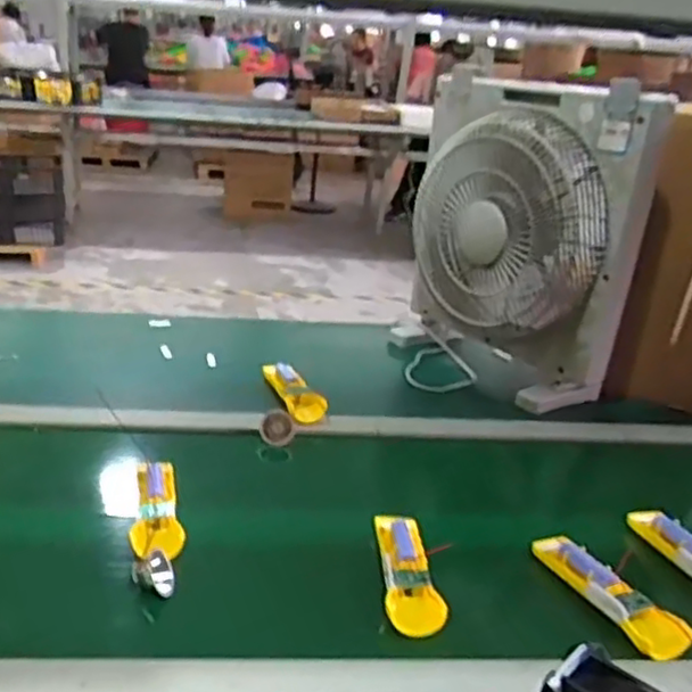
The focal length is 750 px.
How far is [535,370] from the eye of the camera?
3.886 ft

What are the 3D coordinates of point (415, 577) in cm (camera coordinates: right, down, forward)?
(6.4, 21.9, 69.7)

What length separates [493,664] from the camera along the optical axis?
23.61 inches

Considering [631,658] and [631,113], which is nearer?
[631,658]

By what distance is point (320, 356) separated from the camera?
1.395 m

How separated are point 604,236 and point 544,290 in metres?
0.119

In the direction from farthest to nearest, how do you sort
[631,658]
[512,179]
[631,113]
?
[512,179] → [631,113] → [631,658]

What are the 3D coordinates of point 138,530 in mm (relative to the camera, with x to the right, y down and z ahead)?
(-201, 180, 696)

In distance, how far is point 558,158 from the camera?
1.089 metres

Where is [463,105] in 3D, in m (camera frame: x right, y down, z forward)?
(0.167, -0.347, 1.204)

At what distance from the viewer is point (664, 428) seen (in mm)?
1066

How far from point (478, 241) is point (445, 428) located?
0.287m

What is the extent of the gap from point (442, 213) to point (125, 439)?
0.585 m

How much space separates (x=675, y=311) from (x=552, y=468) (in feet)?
0.918

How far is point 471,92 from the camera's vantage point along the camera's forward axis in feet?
3.897

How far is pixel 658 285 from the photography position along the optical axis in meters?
1.143

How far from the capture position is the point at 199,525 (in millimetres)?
963

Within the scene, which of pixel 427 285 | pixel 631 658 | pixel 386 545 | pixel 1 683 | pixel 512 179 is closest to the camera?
pixel 1 683

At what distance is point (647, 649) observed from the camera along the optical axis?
26.20 inches

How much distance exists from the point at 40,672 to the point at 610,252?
2.818ft

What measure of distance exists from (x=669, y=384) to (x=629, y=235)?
0.261 meters

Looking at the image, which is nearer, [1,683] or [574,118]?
[1,683]

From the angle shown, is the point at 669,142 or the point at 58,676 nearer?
the point at 58,676
